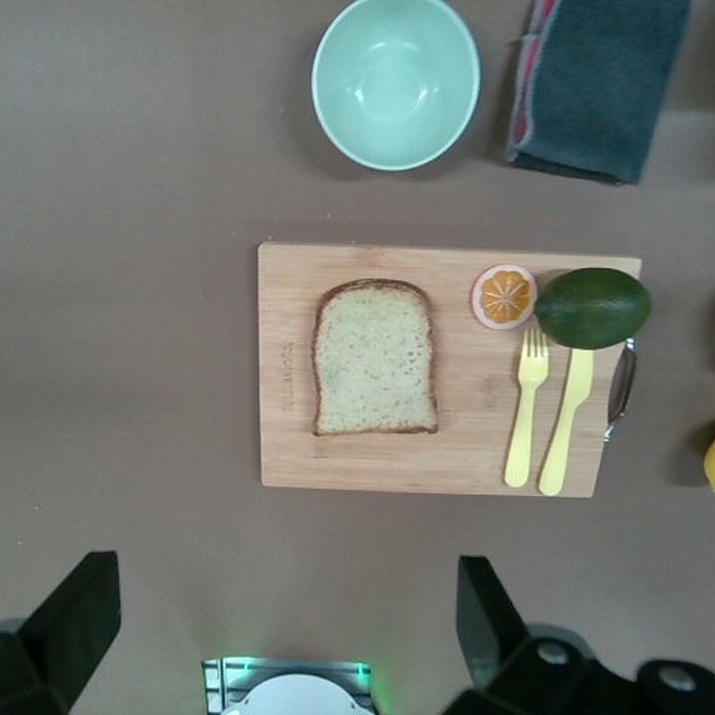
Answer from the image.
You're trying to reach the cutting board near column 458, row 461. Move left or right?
right

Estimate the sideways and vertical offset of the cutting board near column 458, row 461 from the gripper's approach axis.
13.7 centimetres right and 8.4 centimetres down

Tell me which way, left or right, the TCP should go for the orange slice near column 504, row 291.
right

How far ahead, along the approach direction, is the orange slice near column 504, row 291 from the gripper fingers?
34.4 centimetres

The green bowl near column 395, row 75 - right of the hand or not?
yes

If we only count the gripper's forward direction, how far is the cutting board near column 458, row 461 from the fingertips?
38.7 centimetres

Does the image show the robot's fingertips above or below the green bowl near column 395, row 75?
below

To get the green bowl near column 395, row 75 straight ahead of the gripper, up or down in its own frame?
up

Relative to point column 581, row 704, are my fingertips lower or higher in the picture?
higher

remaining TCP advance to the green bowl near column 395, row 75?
31.7 centimetres

